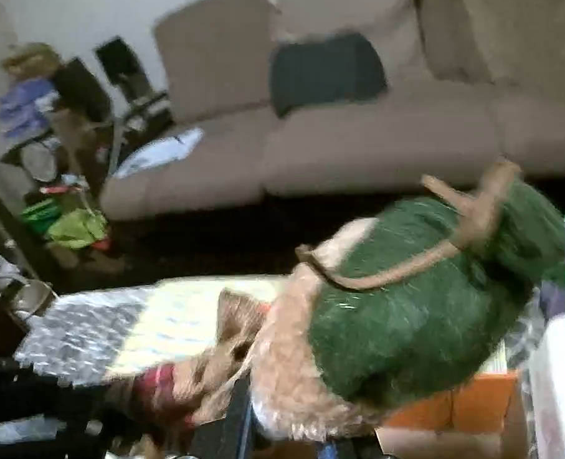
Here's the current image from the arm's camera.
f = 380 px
### Tell me how far into the scene the point at x=139, y=360 sits, measured from the camera. (Unit: cm)
52.7 centimetres

### Camera-to-point at x=463, y=294 range (cm)?
6.6 centimetres

### Could you estimate how far the point at x=278, y=255 is from the camera (cm)?
115.2 centimetres

